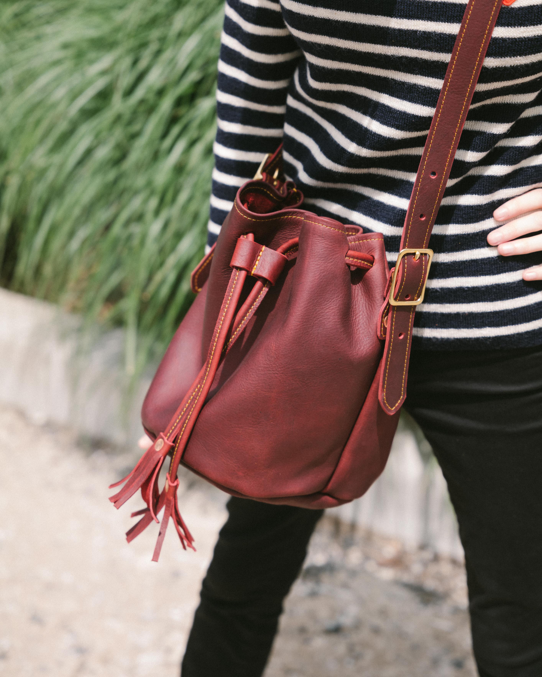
From the camera, how far is the spot at (x=470, y=307)? A rough figure will do. Say it as you would aloud.
Seventy-seven centimetres.
The bag body at (x=286, y=365) and the brass buckle at (x=397, y=271): distance? A rough figure will do. Say it as you would aloud.
Twelve centimetres.
I'd like the distance from the camera to the brass buckle at (x=397, y=271). A rough figure will do. Say it as you would aloud.
Seventy-three centimetres.
Give an estimate of the distance between the spot at (x=197, y=403) and the spot at (x=470, y=307). A rough figure will do. Say it as you would aloud.
Twenty-four centimetres.
Along the viewing direction, how far away is the bag body at (x=286, y=365)? A rough figure will do. Say it as you would aloud.
Seventy-six centimetres.
Is the spot at (x=197, y=403) further away from the camera than the spot at (x=477, y=50)?
Yes.
